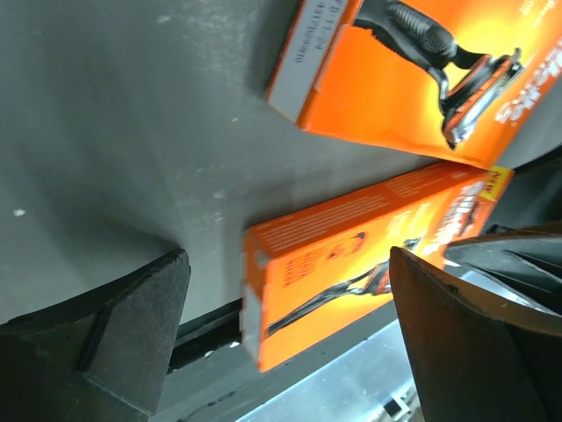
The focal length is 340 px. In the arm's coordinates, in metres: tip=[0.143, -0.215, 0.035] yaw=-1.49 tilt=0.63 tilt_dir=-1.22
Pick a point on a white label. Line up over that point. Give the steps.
White label: at (320, 15)
Spot straight below the gripper: (278, 246)
Gap right in the picture ≈ 0.018 m
Gap up in the picture ≈ 0.090 m
Picture right, in the arm's axes = (cos(yaw), sin(yaw)) = (cos(-1.49), sin(-1.49)) = (0.081, -0.997)
Picture up, in the arm's axes = (-sin(yaw), cos(yaw)) = (0.997, 0.081)
Move = gap right × picture right + gap up × picture up = 0.018 × (0.081, -0.997) + 0.090 × (0.997, 0.081) = (0.091, -0.011) m
New position = tip + move = (0.143, -0.215) + (0.091, -0.011) = (0.234, -0.226) m
Distance to move = √(0.091² + (-0.011)²) = 0.092 m
Lined up before moving (within 0.02 m)? 0.092 ≥ 0.02, so no
